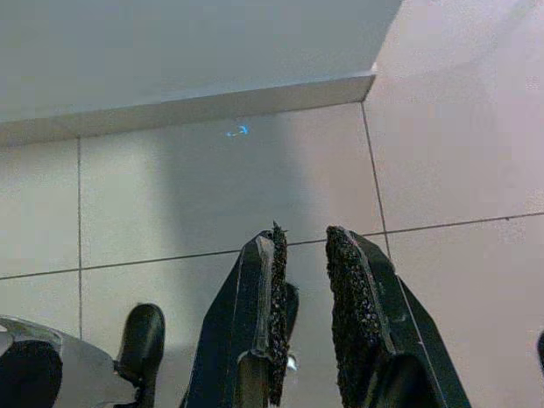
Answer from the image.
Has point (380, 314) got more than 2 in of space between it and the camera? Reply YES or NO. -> YES
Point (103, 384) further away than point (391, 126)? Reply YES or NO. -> NO
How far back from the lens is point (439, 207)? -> Approx. 26.0 in
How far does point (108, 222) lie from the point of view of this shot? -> Approx. 26.7 in
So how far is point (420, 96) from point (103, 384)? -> Approx. 28.1 in
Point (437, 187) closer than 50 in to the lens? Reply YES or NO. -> YES
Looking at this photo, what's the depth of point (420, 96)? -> Approx. 27.6 in
